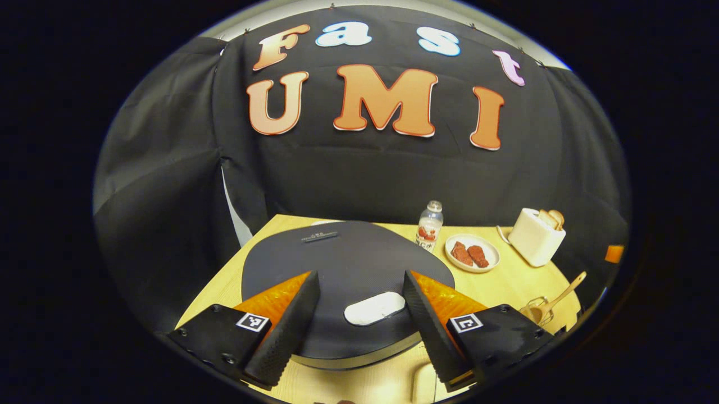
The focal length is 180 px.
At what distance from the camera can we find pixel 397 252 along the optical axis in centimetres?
20.9

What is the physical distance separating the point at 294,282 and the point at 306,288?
0.050 ft

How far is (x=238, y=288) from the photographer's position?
1.074 ft

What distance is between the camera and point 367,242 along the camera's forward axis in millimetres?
234

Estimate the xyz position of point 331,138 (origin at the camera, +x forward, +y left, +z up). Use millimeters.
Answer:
(606, 106, 279)

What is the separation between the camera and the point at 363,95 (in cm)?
50.7

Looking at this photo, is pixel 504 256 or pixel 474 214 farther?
pixel 474 214

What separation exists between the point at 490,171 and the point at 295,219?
83.9cm

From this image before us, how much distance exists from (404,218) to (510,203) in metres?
0.54

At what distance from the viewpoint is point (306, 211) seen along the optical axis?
31.07 inches

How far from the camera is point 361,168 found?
645mm

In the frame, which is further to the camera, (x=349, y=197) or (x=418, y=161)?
(x=349, y=197)

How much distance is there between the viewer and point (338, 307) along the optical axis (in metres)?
0.13

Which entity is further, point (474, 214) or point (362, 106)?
point (474, 214)

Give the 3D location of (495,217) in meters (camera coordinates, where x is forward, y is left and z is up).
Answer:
(0.666, -0.632, -0.066)

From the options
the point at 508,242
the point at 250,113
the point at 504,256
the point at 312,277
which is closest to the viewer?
the point at 312,277

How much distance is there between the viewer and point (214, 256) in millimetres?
670

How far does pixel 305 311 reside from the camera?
4.08 inches

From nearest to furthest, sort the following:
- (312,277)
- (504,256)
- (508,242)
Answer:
(312,277)
(504,256)
(508,242)

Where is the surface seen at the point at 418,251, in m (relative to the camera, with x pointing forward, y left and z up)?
(0.209, -0.072, -0.065)

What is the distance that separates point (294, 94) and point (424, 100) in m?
0.48

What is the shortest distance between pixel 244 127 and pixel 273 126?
0.22 metres

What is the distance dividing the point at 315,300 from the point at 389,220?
62.5 centimetres
